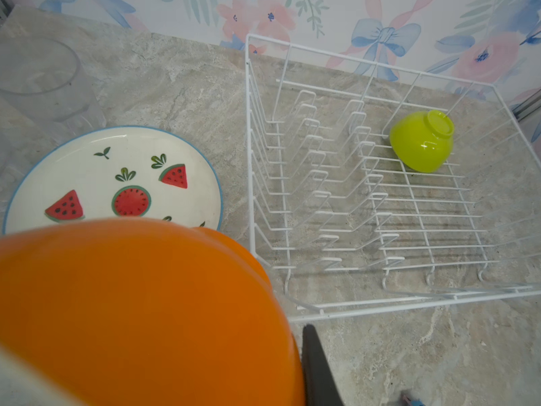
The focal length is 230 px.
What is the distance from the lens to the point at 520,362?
1.016 ft

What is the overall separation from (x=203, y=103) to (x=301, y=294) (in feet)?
1.081

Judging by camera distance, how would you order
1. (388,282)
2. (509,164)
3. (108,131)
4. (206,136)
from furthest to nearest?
(509,164) → (206,136) → (388,282) → (108,131)

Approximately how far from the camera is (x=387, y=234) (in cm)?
35.0

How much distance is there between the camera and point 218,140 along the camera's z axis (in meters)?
0.375

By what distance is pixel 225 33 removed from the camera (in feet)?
1.528

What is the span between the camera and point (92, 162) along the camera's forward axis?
290mm

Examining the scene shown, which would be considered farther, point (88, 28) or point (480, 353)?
point (88, 28)

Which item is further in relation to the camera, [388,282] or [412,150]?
[412,150]

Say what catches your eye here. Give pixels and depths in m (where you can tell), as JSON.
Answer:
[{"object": "orange bowl", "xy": [125, 309]}, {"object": "stacked watermelon plates", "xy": [114, 179], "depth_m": 0.287}, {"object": "lime-green bowl", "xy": [422, 140], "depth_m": 0.364}]

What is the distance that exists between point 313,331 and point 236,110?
1.264 feet

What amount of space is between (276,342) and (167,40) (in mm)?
535

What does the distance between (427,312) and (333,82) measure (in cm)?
44.0

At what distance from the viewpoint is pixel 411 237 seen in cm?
36.4

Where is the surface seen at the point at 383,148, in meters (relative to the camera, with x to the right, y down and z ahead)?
(0.226, -0.100, 0.436)

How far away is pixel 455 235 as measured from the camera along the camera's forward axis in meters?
0.381

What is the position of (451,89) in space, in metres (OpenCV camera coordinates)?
(0.473, -0.276, 0.564)

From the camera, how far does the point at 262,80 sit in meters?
0.450
